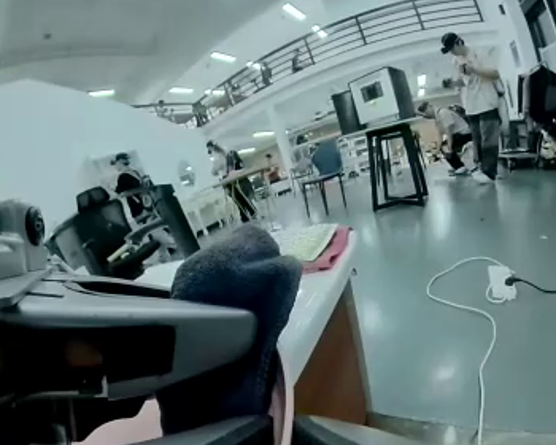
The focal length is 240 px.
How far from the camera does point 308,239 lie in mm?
329

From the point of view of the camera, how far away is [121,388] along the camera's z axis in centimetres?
6.1

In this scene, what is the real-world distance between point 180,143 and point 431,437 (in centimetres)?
505.1

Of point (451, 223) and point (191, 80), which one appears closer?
point (451, 223)

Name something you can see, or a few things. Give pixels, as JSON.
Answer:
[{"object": "pink plate", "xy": [281, 444]}]

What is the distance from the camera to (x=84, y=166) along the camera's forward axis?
111.04 inches

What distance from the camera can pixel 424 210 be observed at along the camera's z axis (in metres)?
1.92

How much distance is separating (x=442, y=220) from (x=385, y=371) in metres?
1.44

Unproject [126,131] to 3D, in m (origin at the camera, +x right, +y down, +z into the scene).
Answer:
(-2.321, -1.548, 3.546)

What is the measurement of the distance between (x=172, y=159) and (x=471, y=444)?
15.675 ft

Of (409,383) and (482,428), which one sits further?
(409,383)

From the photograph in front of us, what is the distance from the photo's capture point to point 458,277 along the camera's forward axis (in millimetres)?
913

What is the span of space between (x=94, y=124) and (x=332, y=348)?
4237 millimetres

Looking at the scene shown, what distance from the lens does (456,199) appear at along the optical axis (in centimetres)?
198.0

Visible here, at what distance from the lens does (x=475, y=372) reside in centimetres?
46.0

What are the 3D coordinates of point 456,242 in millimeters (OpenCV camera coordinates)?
(1035, 56, 1230)

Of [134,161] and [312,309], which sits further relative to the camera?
[134,161]

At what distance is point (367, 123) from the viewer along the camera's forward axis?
216.9 centimetres
